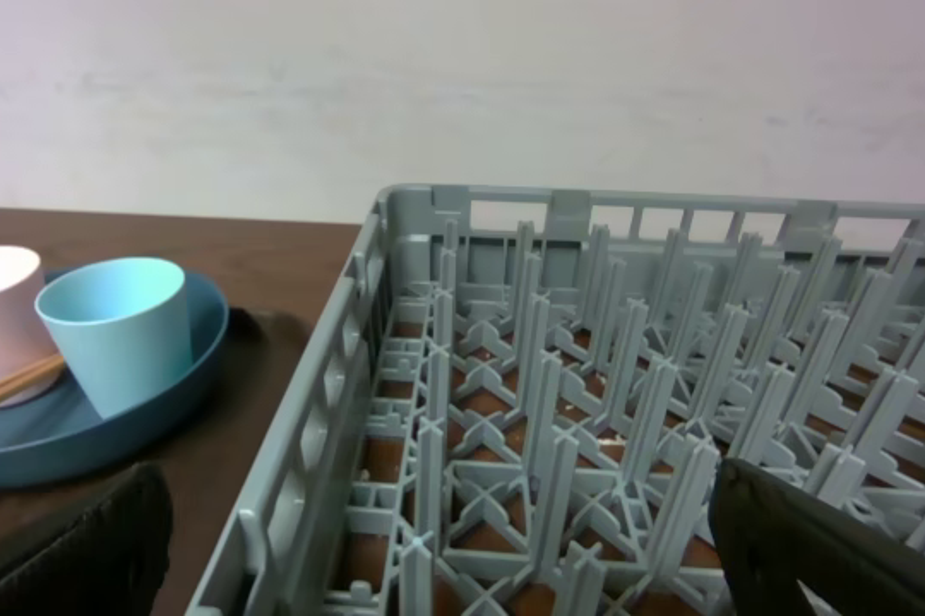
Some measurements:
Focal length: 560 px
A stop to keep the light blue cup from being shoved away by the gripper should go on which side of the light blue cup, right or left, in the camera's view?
left
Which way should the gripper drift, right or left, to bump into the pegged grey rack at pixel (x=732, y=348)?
right
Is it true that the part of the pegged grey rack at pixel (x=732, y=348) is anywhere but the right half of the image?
no
